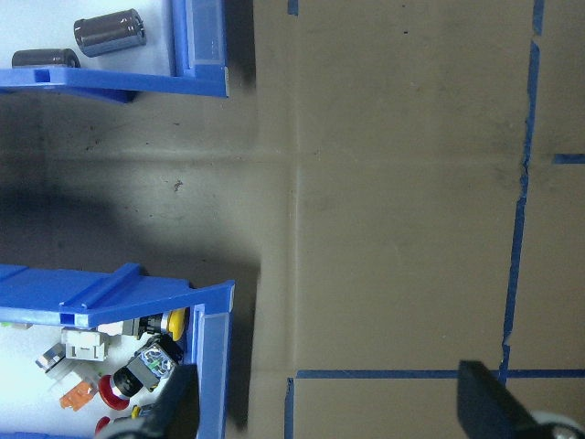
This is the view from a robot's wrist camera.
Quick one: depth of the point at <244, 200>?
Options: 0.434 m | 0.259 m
0.434 m
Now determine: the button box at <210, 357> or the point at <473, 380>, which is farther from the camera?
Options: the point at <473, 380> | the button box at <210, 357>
the button box at <210, 357>
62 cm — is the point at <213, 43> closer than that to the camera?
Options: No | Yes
Yes
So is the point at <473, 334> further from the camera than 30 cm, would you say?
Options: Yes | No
Yes
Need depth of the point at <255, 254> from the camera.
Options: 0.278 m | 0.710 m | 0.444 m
0.444 m
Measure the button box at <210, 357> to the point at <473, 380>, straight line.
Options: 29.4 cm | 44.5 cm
29.4 cm
